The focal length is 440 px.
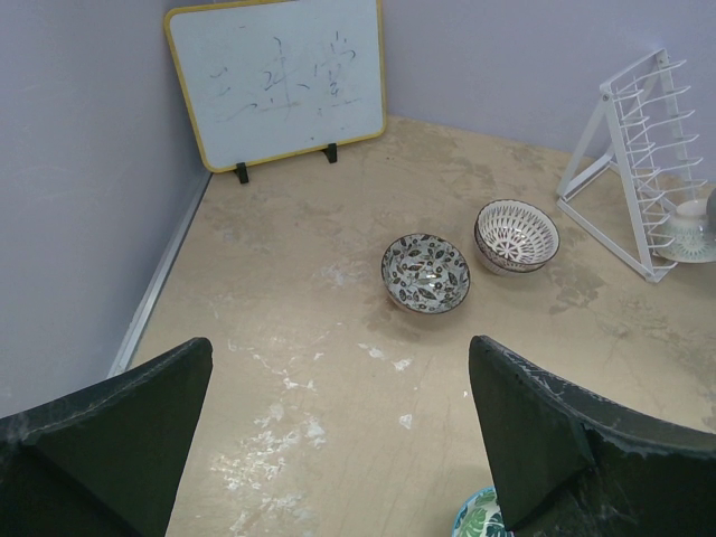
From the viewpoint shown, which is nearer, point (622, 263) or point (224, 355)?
point (224, 355)

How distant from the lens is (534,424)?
9.0cm

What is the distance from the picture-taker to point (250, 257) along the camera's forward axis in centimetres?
60.6

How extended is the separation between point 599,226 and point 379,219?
36.5cm

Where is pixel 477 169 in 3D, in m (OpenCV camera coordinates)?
(0.193, -0.175, 0.740)

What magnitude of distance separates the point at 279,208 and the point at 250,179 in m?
0.07

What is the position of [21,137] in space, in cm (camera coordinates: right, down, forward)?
(-28.0, -11.1, 35.2)

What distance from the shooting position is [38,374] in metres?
0.42

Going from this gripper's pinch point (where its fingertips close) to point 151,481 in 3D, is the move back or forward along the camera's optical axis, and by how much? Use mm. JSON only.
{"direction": "back", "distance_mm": 41}

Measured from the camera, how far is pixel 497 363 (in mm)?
116

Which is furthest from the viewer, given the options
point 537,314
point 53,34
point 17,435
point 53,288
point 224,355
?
point 537,314

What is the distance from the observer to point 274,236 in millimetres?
627

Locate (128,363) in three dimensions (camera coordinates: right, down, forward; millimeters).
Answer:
(-286, 110, 524)

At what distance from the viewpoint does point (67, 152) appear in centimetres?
40.5

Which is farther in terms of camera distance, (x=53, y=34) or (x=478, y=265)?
(x=478, y=265)

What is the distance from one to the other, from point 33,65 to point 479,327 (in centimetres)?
55.0

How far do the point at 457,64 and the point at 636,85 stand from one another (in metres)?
0.28

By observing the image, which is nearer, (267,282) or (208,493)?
(208,493)

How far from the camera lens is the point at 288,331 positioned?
22.05 inches

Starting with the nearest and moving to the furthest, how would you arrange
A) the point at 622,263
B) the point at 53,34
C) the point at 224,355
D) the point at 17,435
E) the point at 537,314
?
the point at 17,435, the point at 53,34, the point at 224,355, the point at 537,314, the point at 622,263

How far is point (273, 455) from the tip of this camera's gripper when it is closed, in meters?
0.40

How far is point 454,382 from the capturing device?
1.822 feet

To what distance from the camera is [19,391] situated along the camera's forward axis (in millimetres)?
399

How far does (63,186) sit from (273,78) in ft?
1.06

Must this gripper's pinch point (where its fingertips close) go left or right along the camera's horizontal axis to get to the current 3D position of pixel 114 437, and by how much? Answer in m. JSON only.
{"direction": "left", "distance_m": 0.045}

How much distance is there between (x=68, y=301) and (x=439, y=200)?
0.51 metres

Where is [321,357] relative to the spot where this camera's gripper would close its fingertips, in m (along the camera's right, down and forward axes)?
(-0.045, 0.082, 0.402)
